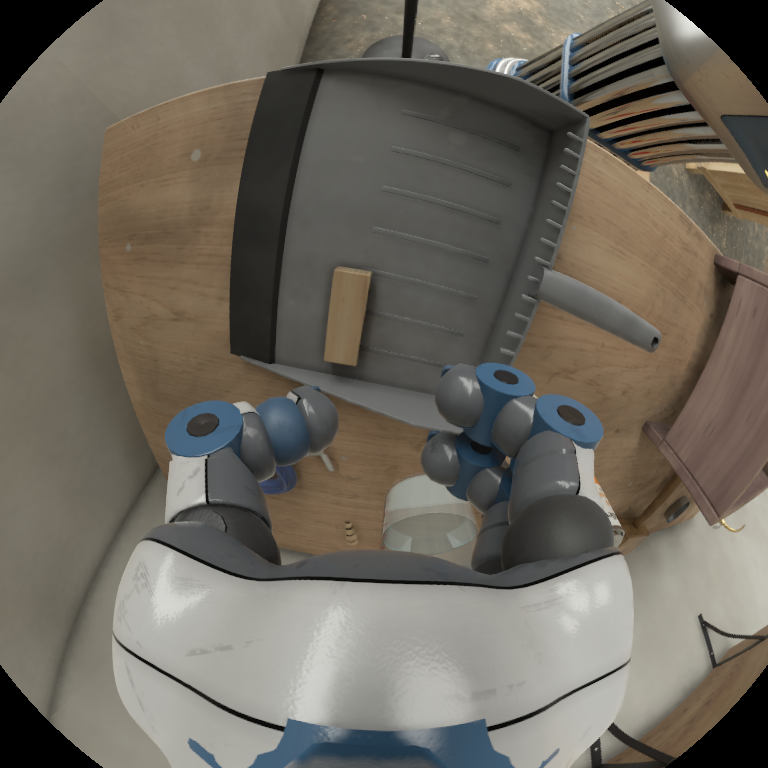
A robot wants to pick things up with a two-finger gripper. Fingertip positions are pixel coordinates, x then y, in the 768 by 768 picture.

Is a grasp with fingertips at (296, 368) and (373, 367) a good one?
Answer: No

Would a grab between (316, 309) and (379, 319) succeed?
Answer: Yes

